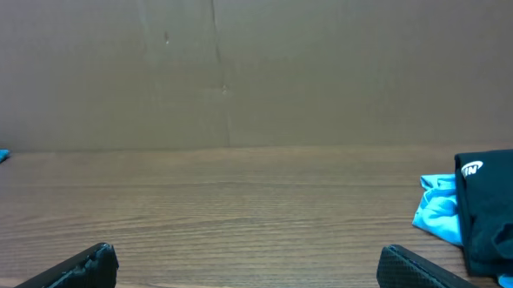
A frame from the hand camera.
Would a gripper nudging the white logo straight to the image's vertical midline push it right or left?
left

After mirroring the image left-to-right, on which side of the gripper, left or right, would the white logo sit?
left

